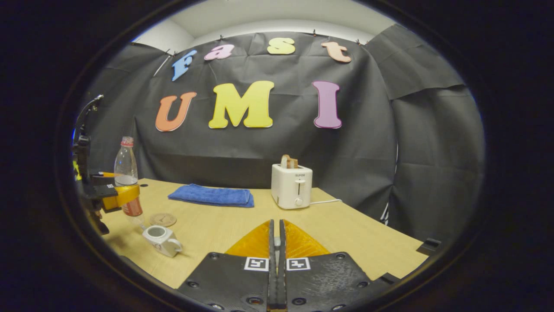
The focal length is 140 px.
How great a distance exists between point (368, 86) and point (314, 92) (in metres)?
0.346

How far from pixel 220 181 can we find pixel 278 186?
360 millimetres

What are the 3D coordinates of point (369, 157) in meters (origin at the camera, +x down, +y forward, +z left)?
(-0.008, 0.609, -0.468)

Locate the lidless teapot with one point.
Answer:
(161, 240)

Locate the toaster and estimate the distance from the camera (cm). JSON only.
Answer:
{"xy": [291, 186], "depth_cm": 45.8}

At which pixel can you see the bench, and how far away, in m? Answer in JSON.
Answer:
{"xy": [225, 229], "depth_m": 0.309}

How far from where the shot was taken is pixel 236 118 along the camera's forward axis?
0.670 meters

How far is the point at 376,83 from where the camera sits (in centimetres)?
56.0

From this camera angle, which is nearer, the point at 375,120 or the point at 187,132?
the point at 375,120

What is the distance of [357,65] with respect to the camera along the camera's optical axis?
0.575 metres

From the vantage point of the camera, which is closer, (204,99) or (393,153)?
(393,153)

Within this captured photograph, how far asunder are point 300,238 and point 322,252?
0.094 feet

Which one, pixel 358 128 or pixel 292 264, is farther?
pixel 358 128

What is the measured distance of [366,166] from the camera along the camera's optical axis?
617mm

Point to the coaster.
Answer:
(163, 219)

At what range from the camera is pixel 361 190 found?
624mm

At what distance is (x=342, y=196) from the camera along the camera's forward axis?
0.655 metres

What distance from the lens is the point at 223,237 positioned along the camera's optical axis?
0.272m

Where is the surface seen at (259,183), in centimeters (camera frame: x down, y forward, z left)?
(14.4, 69.6, 9.5)

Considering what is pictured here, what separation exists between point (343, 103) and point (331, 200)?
0.544m

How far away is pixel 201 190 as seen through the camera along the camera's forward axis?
1.847 ft
